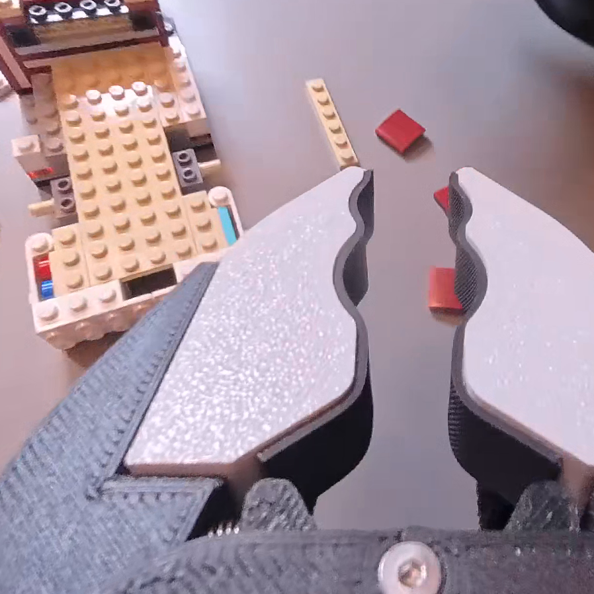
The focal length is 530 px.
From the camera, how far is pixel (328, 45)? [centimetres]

Close to 24.7 cm.

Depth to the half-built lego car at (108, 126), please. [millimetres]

It's roughly 207 mm from the lens.

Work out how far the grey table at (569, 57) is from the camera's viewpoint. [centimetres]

24.3 cm or so.

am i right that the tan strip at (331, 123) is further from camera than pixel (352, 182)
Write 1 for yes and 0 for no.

1

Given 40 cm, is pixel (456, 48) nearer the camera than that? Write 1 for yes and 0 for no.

1

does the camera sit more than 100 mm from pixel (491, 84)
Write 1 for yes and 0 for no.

1

